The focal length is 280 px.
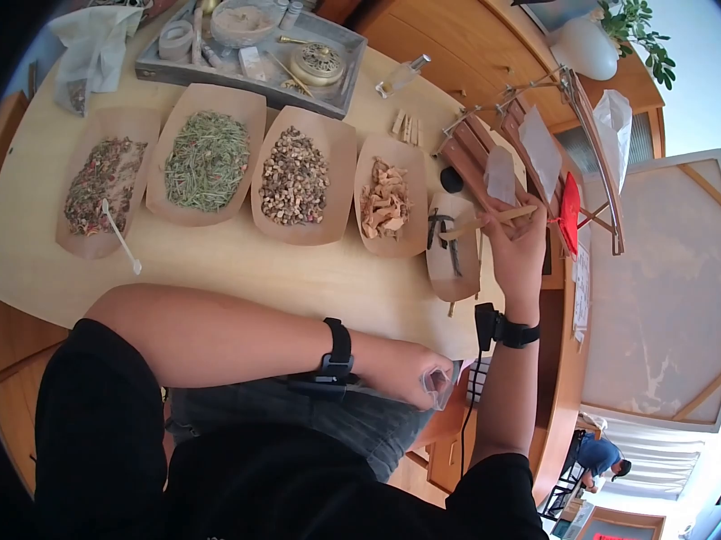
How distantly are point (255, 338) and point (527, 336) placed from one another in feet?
1.087

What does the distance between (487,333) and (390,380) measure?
0.167 metres

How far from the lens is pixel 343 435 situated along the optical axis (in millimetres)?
457

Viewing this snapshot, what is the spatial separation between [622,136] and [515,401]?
403mm

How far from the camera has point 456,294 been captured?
431 mm

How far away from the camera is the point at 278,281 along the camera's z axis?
12.43 inches

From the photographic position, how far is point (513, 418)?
317 mm

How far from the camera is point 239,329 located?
22.8cm

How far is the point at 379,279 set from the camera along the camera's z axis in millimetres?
384

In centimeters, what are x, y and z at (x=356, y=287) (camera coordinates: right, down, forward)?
(-0.5, 2.3, 36.6)

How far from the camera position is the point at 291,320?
26.3cm

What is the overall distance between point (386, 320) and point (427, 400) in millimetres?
138

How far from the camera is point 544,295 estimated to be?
710 millimetres

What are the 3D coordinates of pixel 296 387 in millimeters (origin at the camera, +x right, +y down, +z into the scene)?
(-75, 134, 291)

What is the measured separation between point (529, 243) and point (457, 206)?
0.161m

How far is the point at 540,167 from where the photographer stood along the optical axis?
318mm

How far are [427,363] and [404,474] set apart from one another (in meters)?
1.421

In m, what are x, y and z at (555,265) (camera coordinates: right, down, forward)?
(0.575, -0.014, 0.674)
